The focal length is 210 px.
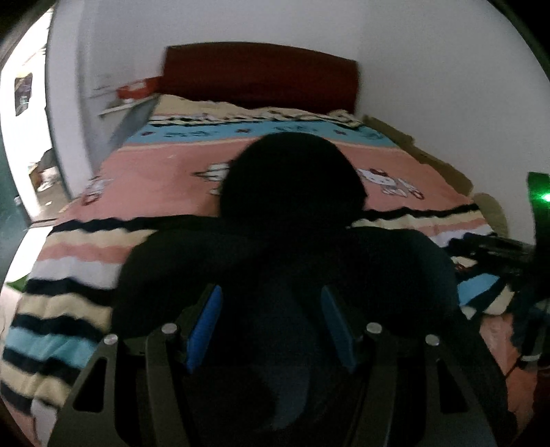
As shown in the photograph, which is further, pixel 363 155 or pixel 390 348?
pixel 363 155

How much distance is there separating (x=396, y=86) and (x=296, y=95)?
722mm

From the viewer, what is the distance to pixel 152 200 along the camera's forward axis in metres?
0.425

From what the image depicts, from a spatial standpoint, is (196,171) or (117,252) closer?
(117,252)

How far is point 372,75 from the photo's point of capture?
1.138 m

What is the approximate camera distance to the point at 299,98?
130.4cm

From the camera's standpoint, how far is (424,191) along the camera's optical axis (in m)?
0.665

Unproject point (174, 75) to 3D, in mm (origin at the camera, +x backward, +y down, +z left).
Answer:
(-1036, -1059, 664)

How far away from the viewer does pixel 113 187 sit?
46.1cm

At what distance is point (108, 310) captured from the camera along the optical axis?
21.7 cm

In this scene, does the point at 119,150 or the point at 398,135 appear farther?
the point at 398,135

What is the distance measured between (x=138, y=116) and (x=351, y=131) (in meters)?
1.381

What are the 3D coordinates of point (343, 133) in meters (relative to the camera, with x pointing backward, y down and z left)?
(-1.102, -0.577, -0.424)

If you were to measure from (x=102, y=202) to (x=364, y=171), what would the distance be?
0.854 metres

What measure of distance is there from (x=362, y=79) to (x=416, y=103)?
2.135 ft

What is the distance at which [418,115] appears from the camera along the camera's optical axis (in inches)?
33.84

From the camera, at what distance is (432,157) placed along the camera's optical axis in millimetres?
824

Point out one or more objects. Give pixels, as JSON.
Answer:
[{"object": "black hooded garment", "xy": [292, 241]}]
